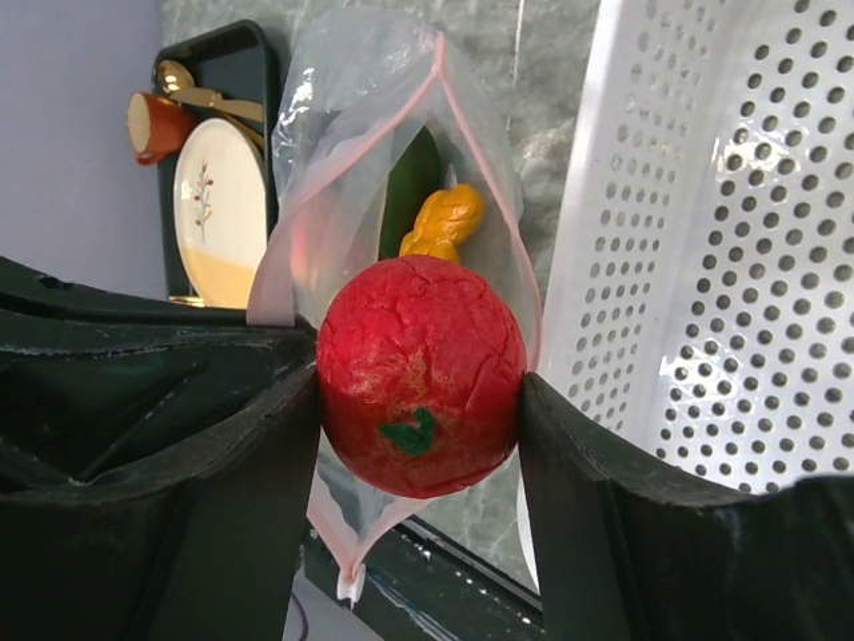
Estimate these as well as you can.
The red tomato located at (422, 347) has a width of 51 mm.
Between the red tomato located at (422, 347) and the white basket located at (701, 299), the object deeper in the scene is the white basket.
